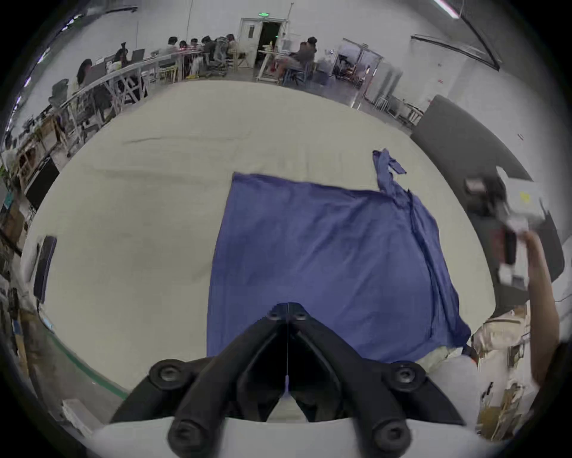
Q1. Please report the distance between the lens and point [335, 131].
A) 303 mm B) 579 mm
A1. B

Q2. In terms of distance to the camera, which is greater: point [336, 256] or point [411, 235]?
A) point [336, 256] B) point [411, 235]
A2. B

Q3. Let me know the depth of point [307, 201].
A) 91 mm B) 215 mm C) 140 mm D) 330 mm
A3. D

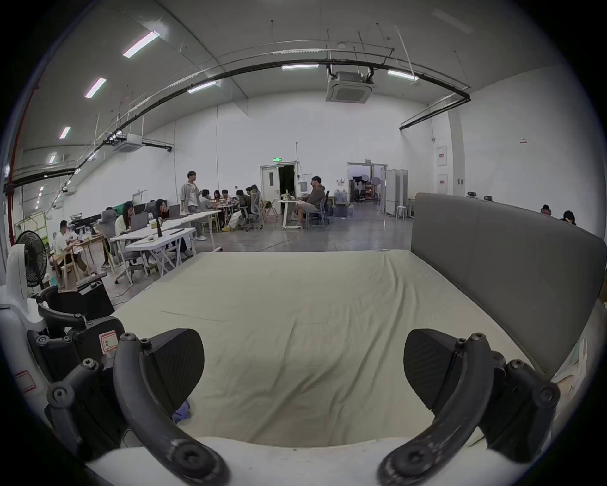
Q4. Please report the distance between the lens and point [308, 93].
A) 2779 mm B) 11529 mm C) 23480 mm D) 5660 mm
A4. D

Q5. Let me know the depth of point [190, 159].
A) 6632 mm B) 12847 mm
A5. A

